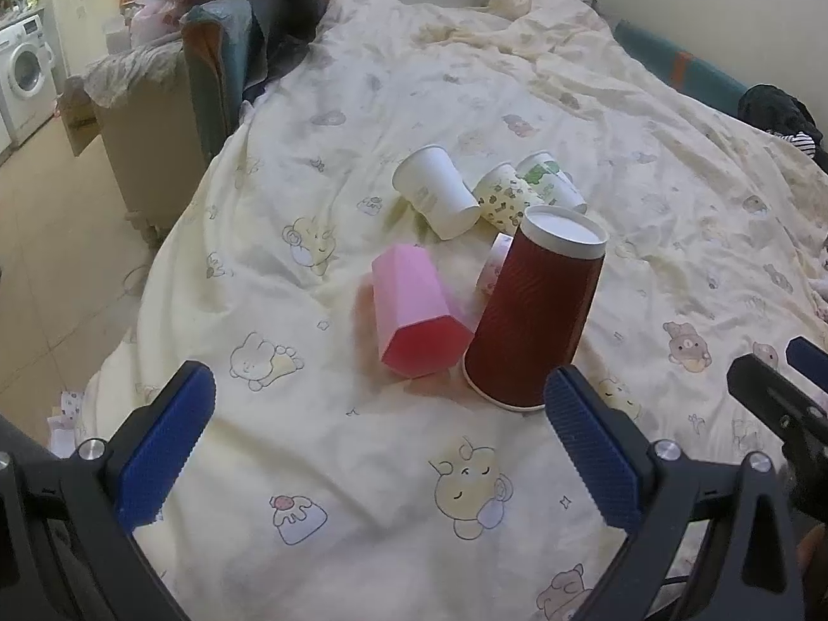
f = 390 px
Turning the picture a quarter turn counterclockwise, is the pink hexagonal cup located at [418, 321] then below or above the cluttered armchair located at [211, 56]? Above
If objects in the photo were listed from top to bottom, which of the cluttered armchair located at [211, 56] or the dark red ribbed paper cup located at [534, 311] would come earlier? The cluttered armchair
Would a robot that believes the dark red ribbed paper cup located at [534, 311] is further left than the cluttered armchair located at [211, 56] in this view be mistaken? Yes
